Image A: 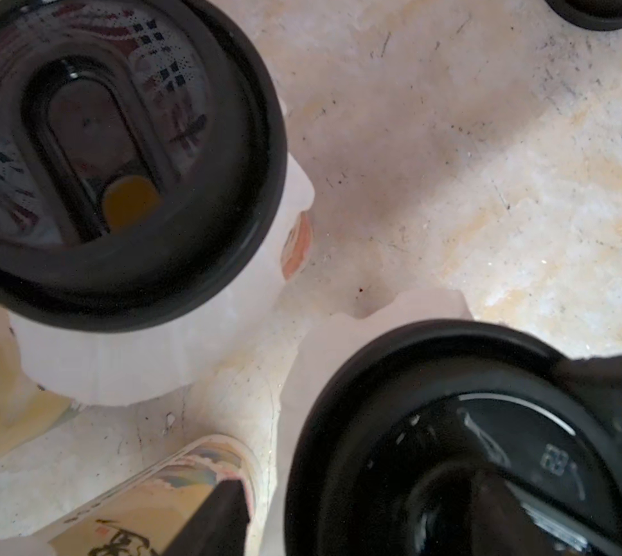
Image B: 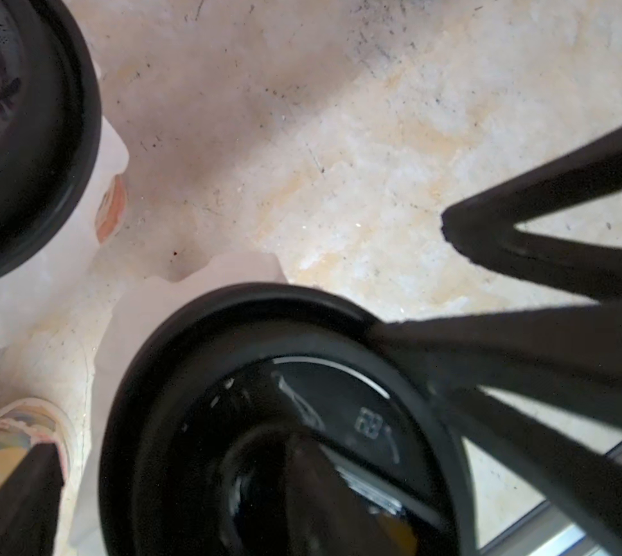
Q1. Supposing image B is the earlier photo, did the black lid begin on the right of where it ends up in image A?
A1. no

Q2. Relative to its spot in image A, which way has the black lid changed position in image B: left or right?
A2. left

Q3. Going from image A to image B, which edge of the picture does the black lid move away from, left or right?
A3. right

